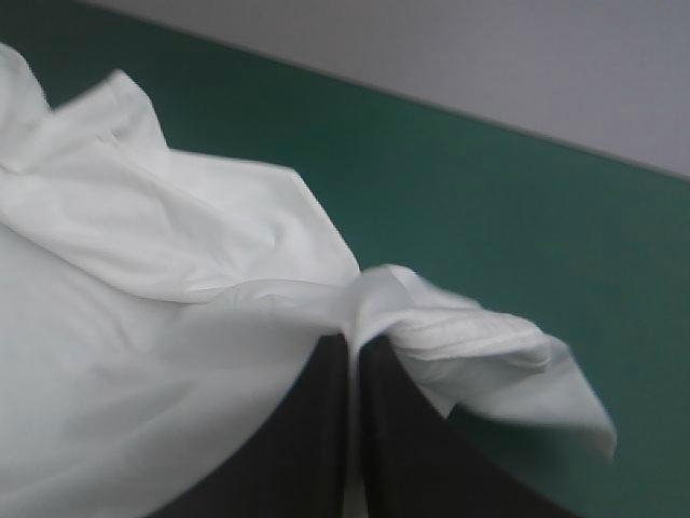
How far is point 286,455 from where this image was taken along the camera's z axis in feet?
0.240

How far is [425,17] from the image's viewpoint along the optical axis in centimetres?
54.7

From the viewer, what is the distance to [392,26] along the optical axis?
543mm

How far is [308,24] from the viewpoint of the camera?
548 millimetres

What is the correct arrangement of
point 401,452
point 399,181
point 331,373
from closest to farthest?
point 401,452
point 331,373
point 399,181

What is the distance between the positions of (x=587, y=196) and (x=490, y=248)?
0.321 ft

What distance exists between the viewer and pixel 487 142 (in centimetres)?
47.6

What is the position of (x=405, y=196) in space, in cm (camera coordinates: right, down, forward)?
(5.3, -3.2, 45.2)

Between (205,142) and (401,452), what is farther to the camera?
(205,142)

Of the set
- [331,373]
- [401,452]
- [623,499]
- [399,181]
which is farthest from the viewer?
[399,181]

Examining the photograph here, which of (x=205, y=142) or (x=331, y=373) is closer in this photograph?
(x=331, y=373)

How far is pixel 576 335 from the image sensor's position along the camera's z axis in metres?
0.396

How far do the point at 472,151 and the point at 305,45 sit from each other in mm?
201

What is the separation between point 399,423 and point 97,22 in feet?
1.959

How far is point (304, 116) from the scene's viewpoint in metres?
0.494

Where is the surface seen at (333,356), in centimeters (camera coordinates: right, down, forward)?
(-0.2, 2.4, 10.5)

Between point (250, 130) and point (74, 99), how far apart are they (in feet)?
0.568

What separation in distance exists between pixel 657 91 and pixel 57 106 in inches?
22.00

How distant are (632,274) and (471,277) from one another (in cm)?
12.3

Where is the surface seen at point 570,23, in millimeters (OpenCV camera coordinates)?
(227, -211, 538)

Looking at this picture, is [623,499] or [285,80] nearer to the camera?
[623,499]

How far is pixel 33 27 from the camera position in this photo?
555 mm

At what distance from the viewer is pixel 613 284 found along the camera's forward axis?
41.3 centimetres
